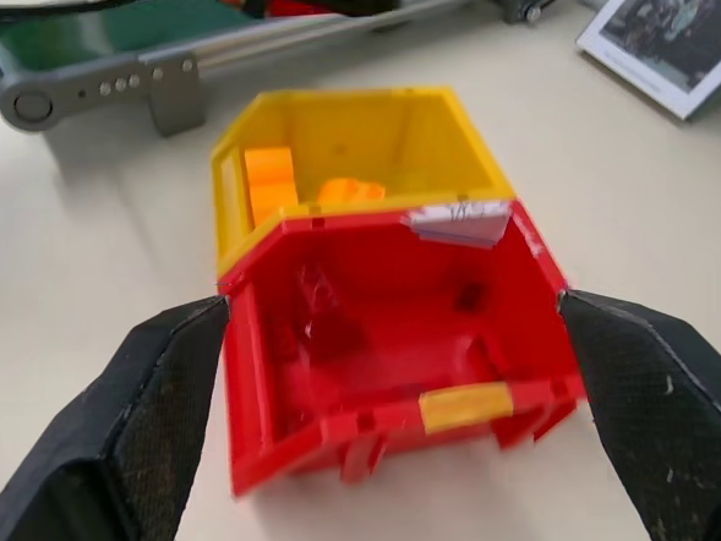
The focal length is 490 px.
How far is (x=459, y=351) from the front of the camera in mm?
298

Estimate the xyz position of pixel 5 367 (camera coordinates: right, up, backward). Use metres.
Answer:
(-0.197, -0.054, -0.260)

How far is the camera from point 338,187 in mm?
324

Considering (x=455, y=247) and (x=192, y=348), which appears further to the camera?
(x=455, y=247)

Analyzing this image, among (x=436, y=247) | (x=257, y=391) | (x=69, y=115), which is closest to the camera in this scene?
(x=257, y=391)

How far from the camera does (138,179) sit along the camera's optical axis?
1.180ft

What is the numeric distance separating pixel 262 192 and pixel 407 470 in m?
0.19

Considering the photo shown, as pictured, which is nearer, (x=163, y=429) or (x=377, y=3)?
(x=163, y=429)

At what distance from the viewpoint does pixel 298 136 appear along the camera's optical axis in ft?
1.10

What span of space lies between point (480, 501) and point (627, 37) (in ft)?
1.76

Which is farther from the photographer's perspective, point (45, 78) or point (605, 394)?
point (45, 78)

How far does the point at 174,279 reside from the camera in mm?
308

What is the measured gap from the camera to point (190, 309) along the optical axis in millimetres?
88

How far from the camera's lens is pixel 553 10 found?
66.2cm

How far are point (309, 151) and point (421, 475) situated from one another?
22.6 cm

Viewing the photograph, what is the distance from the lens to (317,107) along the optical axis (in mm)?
324

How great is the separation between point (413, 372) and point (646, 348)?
0.22 meters

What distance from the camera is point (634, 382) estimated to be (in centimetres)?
7.8

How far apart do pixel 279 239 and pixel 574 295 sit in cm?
16.8

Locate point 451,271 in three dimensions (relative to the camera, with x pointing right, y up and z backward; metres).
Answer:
(0.056, 0.000, -0.302)

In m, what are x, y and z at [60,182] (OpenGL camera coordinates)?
(-0.221, 0.065, -0.347)

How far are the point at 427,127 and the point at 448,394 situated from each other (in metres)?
0.23

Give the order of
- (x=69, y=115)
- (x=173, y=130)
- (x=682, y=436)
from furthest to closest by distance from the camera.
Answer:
(x=173, y=130) > (x=69, y=115) > (x=682, y=436)
